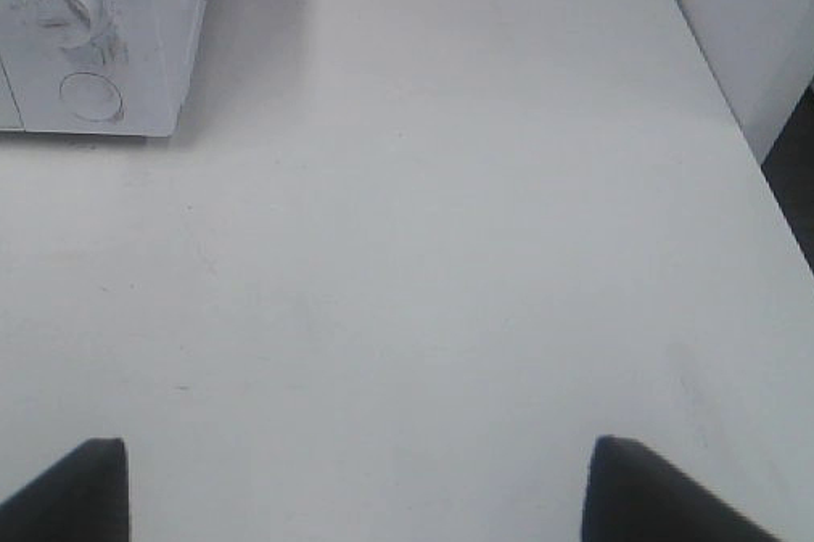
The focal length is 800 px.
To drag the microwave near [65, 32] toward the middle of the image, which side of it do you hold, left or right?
right
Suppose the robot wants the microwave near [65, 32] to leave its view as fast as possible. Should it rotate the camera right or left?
right
